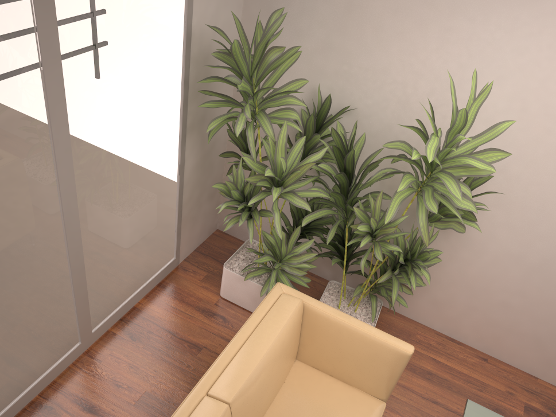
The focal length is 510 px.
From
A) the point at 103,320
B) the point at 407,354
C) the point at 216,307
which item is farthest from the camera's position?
the point at 216,307

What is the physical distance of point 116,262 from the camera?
3194mm

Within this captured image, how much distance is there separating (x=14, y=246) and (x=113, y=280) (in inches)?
37.7

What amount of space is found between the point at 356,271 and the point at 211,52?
68.1 inches

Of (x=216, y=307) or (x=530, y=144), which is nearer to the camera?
(x=530, y=144)

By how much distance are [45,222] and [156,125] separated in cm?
90

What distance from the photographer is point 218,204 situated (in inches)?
171

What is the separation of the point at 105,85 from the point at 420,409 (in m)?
2.77

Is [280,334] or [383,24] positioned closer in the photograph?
[280,334]

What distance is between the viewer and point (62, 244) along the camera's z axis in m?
2.65

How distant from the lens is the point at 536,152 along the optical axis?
119 inches

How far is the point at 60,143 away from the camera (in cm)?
237

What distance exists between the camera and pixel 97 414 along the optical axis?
2905 millimetres

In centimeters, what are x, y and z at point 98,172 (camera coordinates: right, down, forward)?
(-95, -19, 271)

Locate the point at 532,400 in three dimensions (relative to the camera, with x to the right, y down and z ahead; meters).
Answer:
(1.84, 1.38, 3.53)

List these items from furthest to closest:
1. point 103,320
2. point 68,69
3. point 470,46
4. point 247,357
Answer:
point 103,320 > point 470,46 > point 247,357 > point 68,69

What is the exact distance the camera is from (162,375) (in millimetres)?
3194

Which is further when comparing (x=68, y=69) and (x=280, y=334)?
(x=280, y=334)

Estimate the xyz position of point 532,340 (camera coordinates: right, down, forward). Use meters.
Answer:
(1.85, 0.95, 3.59)

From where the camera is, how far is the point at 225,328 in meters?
3.60

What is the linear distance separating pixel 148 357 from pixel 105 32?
200cm

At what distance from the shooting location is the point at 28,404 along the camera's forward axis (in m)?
2.89

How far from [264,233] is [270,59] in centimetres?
107
